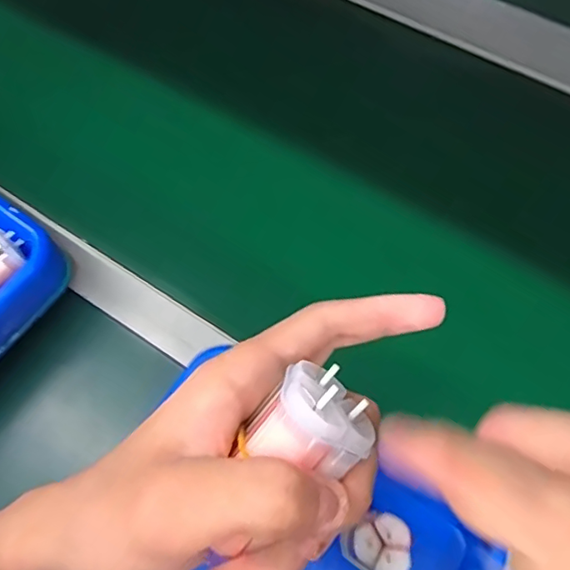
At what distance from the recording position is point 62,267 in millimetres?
430

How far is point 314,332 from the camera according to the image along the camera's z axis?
0.201 m

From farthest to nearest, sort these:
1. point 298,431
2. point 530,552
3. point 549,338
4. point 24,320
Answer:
point 549,338, point 24,320, point 298,431, point 530,552

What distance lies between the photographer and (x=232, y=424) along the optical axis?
0.180 m

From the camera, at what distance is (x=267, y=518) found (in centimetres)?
14.6

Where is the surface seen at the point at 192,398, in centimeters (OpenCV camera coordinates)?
(-3.1, 3.8, 18.3)

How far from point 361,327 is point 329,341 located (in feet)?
0.043

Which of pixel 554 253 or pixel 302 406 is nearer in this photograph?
pixel 302 406

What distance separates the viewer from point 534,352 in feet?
2.411

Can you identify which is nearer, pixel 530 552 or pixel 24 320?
pixel 530 552

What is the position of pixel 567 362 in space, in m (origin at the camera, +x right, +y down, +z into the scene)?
(0.368, 0.100, 0.703)

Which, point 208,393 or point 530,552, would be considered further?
point 208,393

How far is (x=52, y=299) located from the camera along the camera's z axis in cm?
42.7

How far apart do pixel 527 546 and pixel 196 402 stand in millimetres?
105

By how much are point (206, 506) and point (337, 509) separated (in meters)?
0.042

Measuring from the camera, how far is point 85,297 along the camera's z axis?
0.464m

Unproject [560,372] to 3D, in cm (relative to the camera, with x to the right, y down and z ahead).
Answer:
(36.0, 11.3, 70.6)

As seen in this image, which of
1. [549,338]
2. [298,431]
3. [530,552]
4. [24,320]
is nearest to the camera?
[530,552]

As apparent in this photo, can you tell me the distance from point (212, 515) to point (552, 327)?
27.17 inches

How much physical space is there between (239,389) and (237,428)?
1.3 centimetres

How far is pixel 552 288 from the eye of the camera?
0.729 meters

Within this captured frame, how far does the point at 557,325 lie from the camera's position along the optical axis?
28.35 inches

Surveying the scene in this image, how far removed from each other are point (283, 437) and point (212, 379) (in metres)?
0.034
